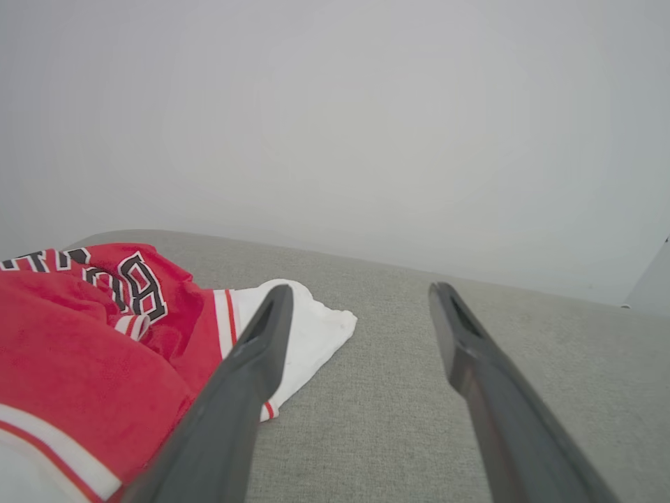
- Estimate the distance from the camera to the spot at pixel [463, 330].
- 0.08 m.
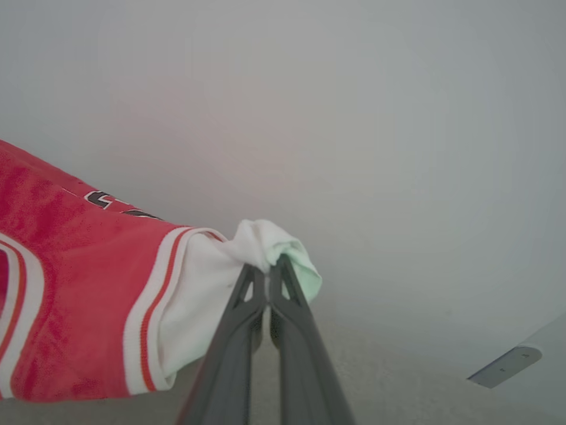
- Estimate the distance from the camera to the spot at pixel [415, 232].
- 0.33 m.
